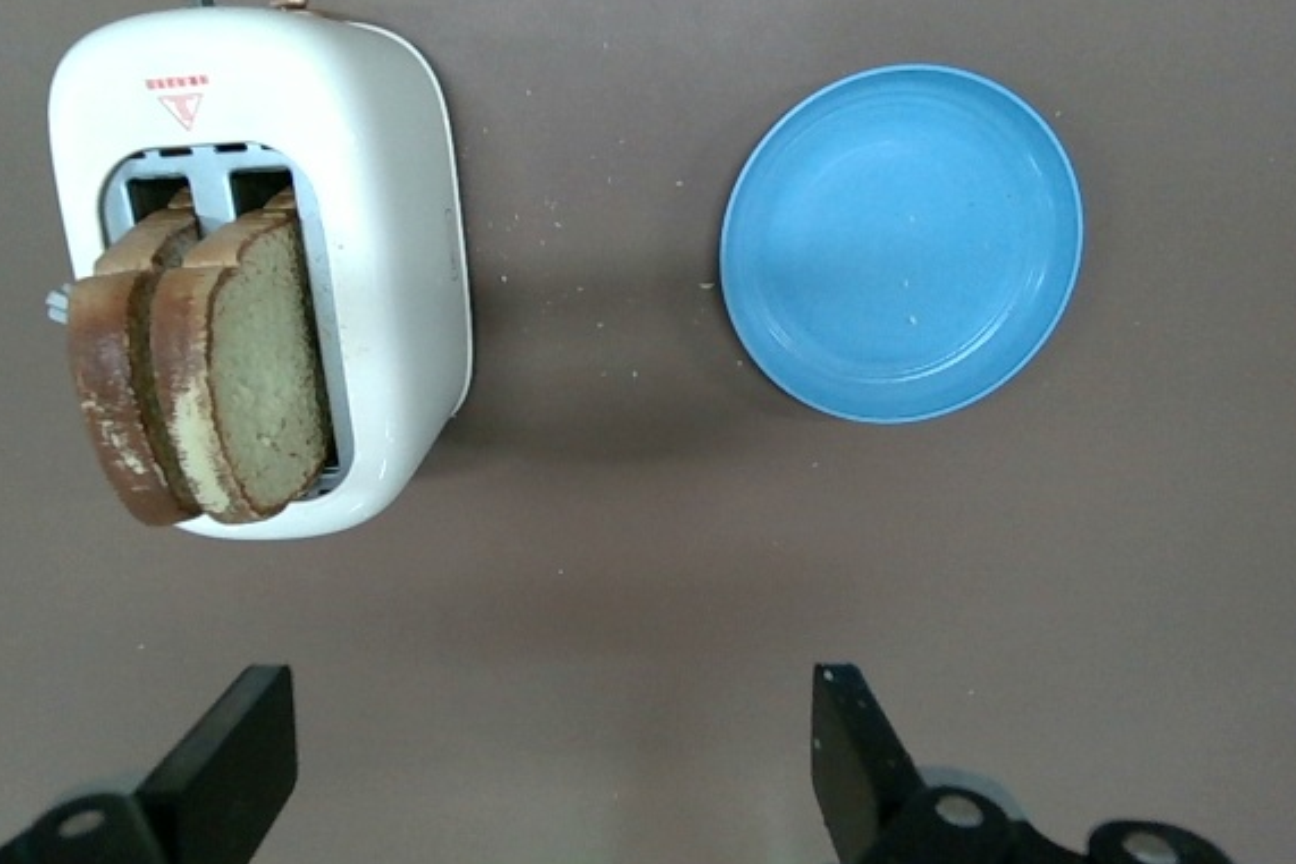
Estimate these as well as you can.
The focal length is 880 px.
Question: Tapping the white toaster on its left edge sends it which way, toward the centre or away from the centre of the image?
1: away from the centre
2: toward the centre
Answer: 2: toward the centre

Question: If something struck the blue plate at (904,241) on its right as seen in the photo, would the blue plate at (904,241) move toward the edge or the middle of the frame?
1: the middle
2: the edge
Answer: 1: the middle

